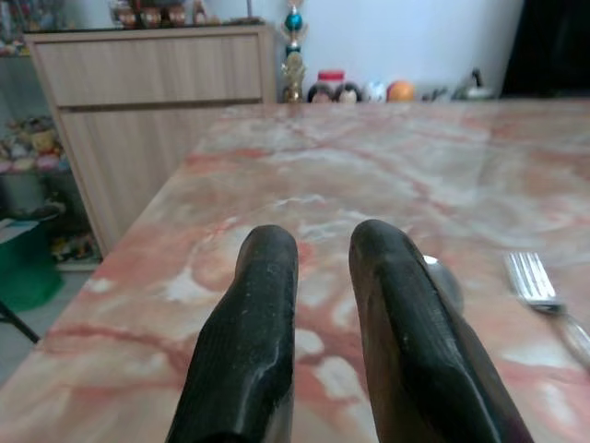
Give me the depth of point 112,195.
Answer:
1126 millimetres
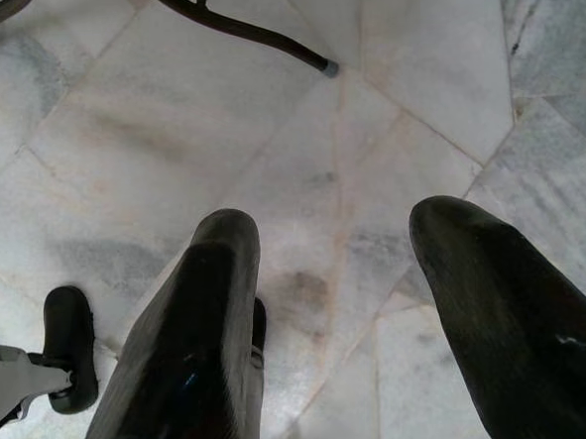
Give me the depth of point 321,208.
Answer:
658 millimetres
